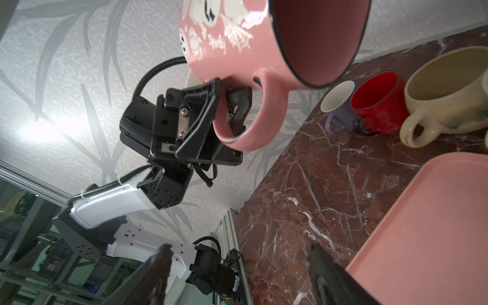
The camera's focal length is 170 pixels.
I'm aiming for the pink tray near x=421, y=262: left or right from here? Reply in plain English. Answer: Right, judging by the image.
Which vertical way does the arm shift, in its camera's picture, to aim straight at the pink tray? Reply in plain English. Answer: It's down.
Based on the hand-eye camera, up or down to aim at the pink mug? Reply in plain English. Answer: Nudge it up.
